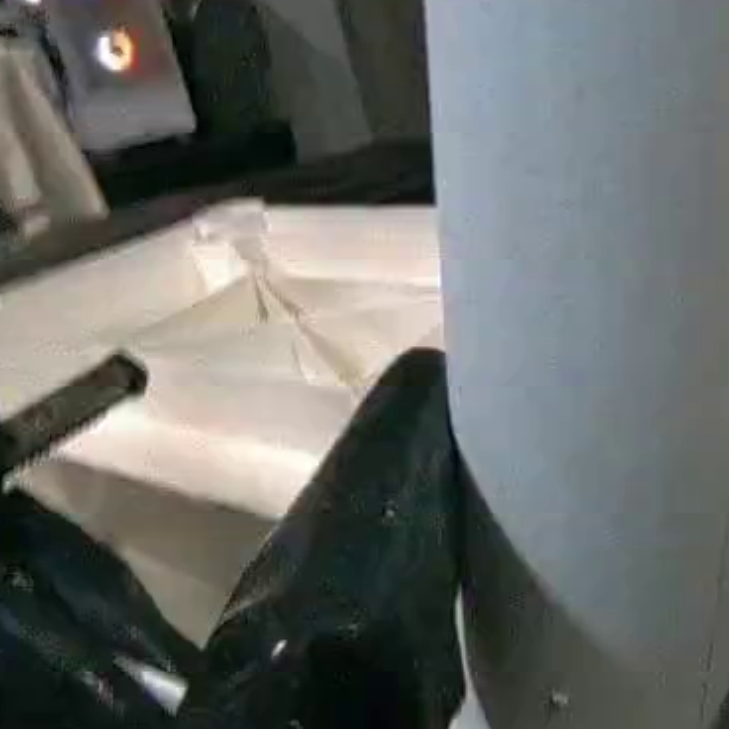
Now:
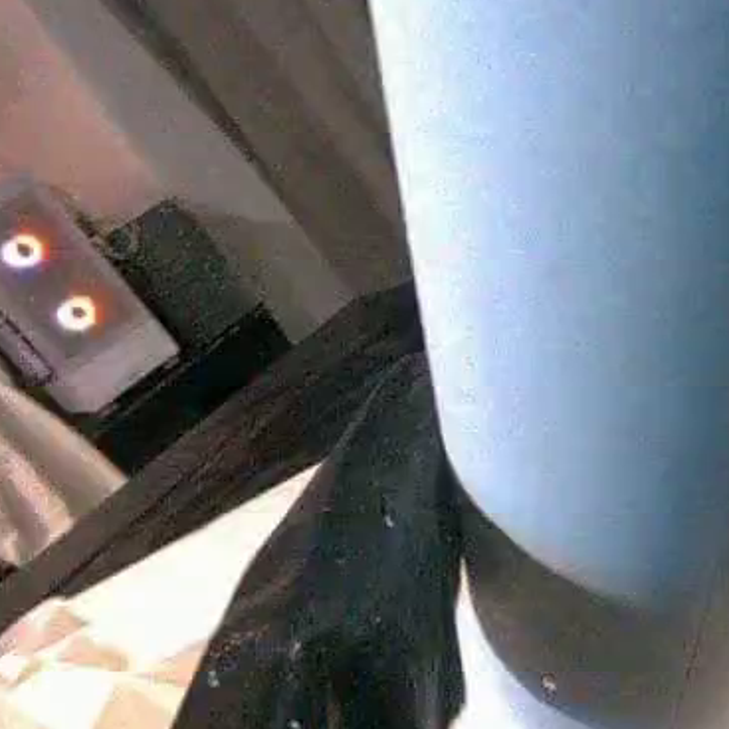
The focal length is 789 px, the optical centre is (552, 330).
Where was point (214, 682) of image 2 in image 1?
on the gripper
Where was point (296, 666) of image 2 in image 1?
on the gripper
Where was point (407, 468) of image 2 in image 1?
on the gripper
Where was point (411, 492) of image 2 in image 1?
on the gripper
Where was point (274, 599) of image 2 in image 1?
on the gripper
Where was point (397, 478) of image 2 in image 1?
on the gripper
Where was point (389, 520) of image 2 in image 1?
on the gripper
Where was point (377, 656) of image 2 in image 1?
on the gripper
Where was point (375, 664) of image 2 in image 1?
on the gripper
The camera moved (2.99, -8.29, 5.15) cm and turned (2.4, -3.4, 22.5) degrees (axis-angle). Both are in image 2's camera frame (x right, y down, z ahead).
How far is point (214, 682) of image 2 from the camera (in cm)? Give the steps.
In image 1: it moves with the camera, so can't triangulate
Depth ≈ 5.8 cm
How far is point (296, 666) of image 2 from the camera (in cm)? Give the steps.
In image 1: it moves with the camera, so can't triangulate
Depth ≈ 5.8 cm
